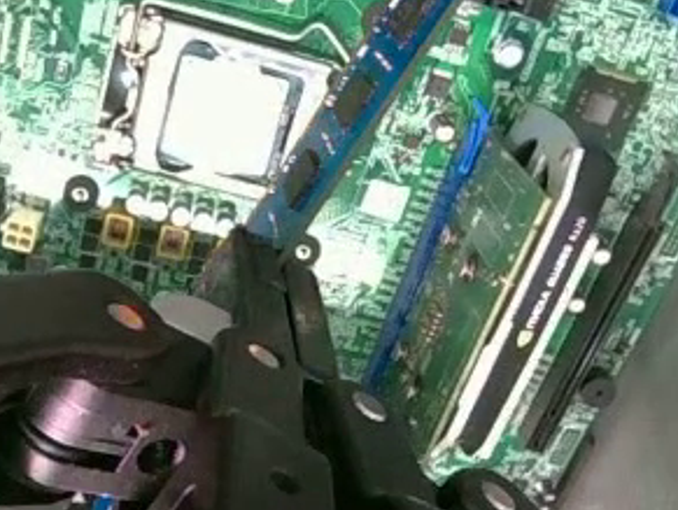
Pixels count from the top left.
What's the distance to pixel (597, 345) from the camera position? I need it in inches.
~12.6 in
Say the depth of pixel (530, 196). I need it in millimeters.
~238 mm
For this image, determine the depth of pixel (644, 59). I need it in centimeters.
~29.2 cm
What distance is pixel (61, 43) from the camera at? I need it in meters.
~0.273 m
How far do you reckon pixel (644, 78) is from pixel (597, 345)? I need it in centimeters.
~8.6 cm
